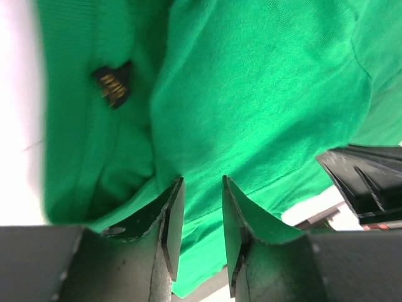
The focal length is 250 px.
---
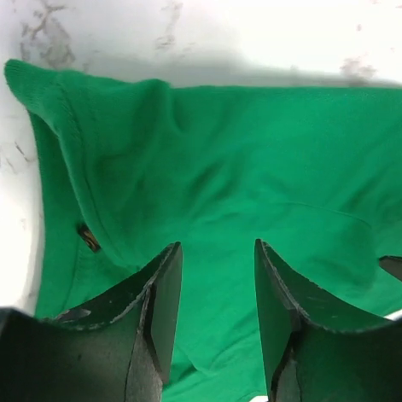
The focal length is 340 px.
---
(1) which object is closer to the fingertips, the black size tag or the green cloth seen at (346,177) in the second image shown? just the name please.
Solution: black size tag
